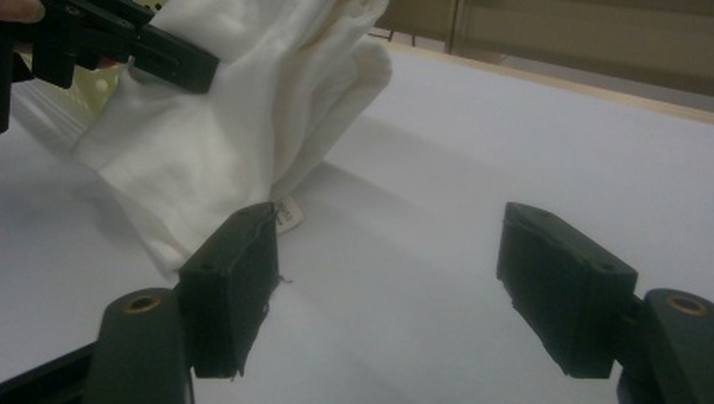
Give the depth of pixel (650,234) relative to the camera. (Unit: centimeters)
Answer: 21.1 centimeters
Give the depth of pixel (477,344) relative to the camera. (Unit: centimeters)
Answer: 15.8 centimeters
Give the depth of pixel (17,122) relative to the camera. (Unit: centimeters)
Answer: 33.4 centimeters
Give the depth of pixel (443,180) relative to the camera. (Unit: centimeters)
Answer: 25.5 centimeters
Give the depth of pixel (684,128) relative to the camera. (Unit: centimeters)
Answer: 31.3 centimeters
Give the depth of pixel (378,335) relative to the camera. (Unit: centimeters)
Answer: 16.2 centimeters
